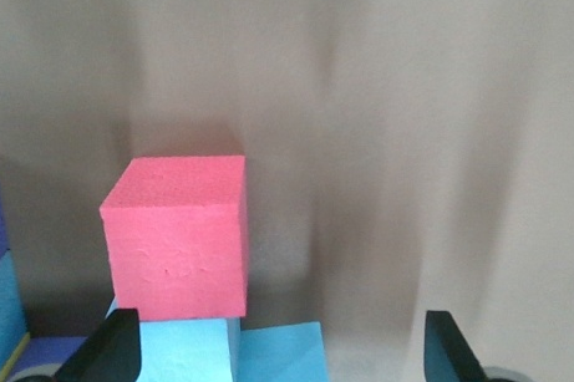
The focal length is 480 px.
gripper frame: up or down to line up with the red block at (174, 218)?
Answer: up
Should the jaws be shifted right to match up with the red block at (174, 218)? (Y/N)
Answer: N
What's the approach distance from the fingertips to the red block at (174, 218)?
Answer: 5.0 cm
